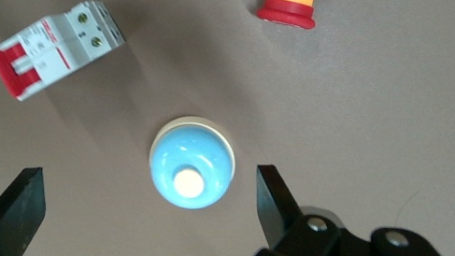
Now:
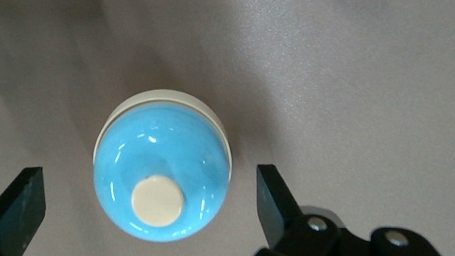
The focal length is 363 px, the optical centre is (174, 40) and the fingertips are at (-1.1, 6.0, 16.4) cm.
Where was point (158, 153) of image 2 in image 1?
[186, 156]
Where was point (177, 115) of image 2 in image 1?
[196, 132]
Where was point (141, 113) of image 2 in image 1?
[174, 133]
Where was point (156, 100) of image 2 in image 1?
[183, 124]
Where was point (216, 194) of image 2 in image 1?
[224, 177]
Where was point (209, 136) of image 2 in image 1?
[216, 143]
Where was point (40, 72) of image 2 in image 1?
[110, 115]
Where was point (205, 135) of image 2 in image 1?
[213, 143]
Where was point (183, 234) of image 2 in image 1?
[208, 203]
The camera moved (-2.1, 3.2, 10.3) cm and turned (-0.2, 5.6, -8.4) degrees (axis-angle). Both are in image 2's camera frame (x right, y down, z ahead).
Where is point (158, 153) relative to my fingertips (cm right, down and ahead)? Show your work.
In image 1: (186, 156)
Lens distortion: small
With the camera's turn undone = (186, 156) rotated by (0.2, -5.6, 8.4) degrees = (134, 153)
Disparity in x = 134 - 158 = -24 px
Pixels from centre = 134 - 174 = -40 px
Depth = (focal length * move right - pixels from centre * move ahead) / disparity = (363 * (-2.1) - (-40) * 10.3) / (-24) = (-762.3 - (-412)) / (-24) = -350.3 / (-24) = 14.6 cm
Right of the camera = (x - centre x) * depth / focal length = (158 - 174) * 14.6 / 363 = -0.6 cm
Down from the camera = (y - centre y) * depth / focal length = (153 - 40) * 14.6 / 363 = 4.5 cm
From the fingertips = (right, down, depth) - fingertips = (-0.6, 4.5, 14.6) - (-1.1, 6.0, 16.4) = (0.5, -1.5, -1.8) cm
Between the fingers? maybe
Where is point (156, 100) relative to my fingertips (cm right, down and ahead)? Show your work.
In image 1: (183, 124)
Lens distortion: small
With the camera's turn undone = (183, 124) rotated by (0.2, -5.6, 8.4) degrees = (135, 121)
Disparity in x = 135 - 156 = -21 px
Pixels from centre = 135 - 174 = -39 px
Depth = (focal length * move right - pixels from centre * move ahead) / disparity = (363 * (-2.1) - (-39) * 10.3) / (-21) = (-762.3 - (-401.7)) / (-21) = -360.6 / (-21) = 17.2 cm
Right of the camera = (x - centre x) * depth / focal length = (156 - 174) * 17.2 / 363 = -0.9 cm
Down from the camera = (y - centre y) * depth / focal length = (100 - 40) * 17.2 / 363 = 2.8 cm
From the fingertips = (right, down, depth) - fingertips = (-0.9, 2.8, 17.2) - (-1.1, 6.0, 16.4) = (0.2, -3.2, 0.8) cm
Between the fingers? no
